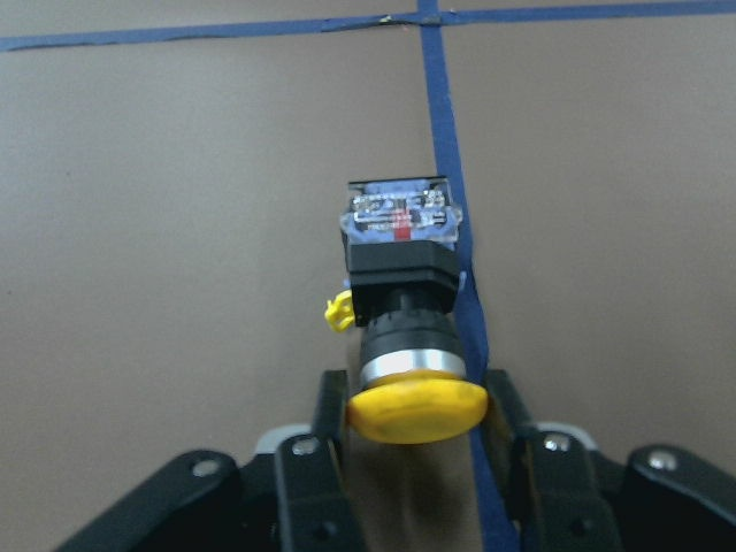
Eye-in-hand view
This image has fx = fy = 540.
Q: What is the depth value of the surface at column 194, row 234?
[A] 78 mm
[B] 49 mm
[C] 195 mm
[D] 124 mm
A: [C] 195 mm
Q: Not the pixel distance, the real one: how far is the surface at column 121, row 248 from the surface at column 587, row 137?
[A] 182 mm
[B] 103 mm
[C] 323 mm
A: [A] 182 mm
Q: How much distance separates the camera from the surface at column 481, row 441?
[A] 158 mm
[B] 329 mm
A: [A] 158 mm
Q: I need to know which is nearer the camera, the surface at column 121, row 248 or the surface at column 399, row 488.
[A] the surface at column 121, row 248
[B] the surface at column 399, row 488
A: [B] the surface at column 399, row 488
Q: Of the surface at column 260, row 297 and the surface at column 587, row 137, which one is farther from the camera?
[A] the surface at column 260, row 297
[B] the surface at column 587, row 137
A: [B] the surface at column 587, row 137
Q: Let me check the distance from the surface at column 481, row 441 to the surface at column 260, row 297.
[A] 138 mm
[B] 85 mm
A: [B] 85 mm
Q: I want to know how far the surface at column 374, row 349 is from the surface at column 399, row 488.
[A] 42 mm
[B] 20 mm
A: [A] 42 mm
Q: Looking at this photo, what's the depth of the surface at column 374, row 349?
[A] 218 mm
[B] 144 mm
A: [B] 144 mm
